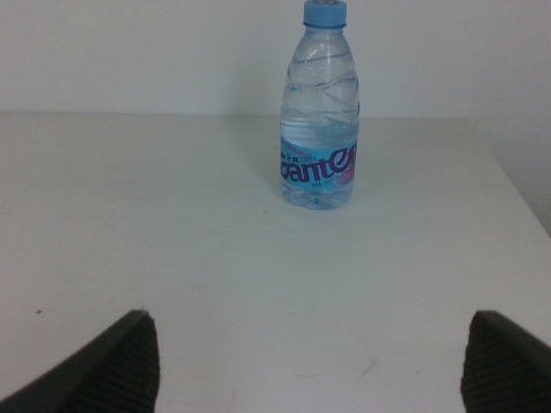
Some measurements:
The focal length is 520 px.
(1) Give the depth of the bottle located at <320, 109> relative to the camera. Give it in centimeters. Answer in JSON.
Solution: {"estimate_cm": 40.8}
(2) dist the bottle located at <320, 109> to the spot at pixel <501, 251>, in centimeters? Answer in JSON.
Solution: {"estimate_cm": 18.0}
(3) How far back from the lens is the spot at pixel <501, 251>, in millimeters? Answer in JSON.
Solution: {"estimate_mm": 404}
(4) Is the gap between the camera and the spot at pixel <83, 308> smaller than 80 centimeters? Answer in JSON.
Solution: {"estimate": true}
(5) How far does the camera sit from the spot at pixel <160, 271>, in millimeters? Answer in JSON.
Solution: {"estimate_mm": 387}
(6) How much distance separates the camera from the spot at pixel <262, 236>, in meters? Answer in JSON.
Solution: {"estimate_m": 0.424}
